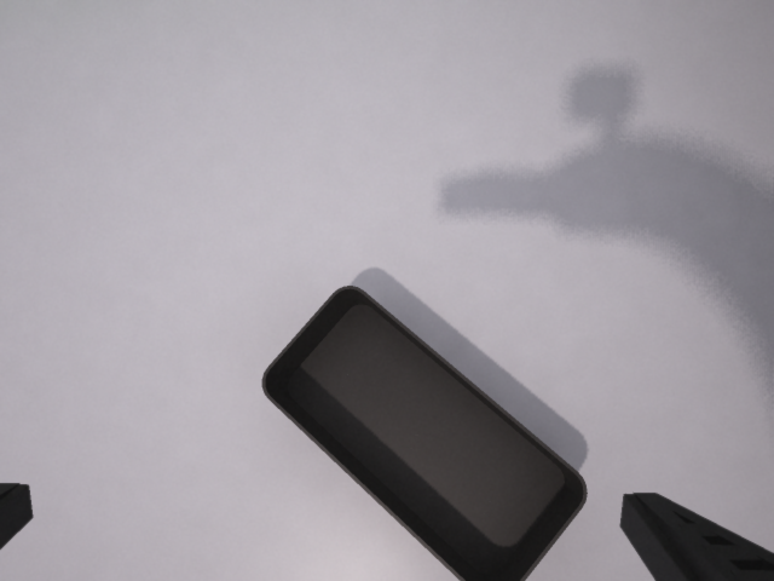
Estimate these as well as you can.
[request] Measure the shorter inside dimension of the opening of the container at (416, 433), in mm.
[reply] 111
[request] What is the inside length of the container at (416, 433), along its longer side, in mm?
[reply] 246
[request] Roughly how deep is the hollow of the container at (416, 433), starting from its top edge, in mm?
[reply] 68
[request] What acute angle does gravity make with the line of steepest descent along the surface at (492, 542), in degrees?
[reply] 90
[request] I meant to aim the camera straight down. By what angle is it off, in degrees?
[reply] 14
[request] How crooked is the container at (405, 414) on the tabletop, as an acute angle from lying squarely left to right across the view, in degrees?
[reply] 41
